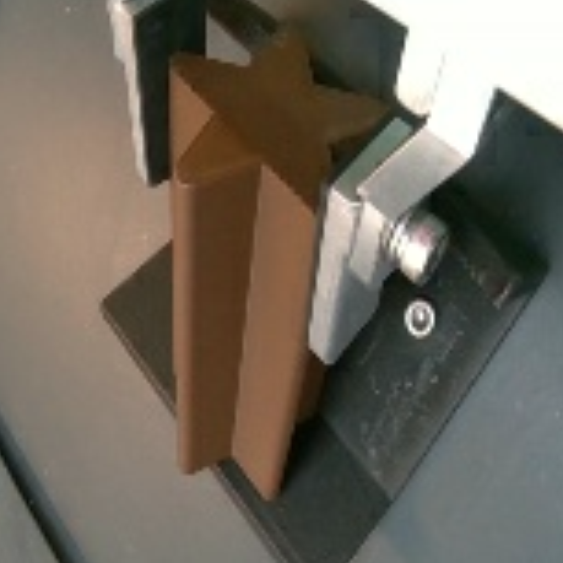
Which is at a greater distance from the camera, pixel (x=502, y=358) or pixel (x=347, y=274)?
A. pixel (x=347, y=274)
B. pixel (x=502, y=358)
B. pixel (x=502, y=358)

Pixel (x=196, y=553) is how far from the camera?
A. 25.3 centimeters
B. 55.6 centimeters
A. 25.3 centimeters

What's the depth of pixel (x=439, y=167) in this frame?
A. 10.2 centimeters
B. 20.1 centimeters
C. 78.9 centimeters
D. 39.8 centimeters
A. 10.2 centimeters

